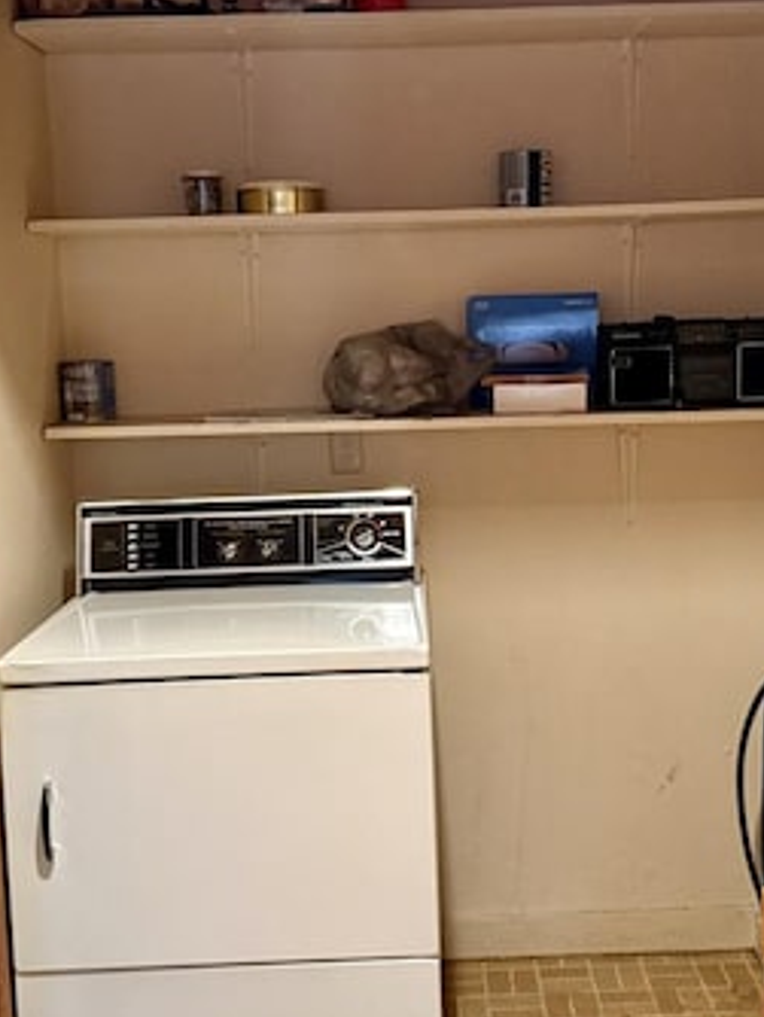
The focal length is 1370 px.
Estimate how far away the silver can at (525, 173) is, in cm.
309.2
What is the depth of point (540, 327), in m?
3.19
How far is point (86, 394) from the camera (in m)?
3.15
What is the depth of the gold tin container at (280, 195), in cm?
303.9
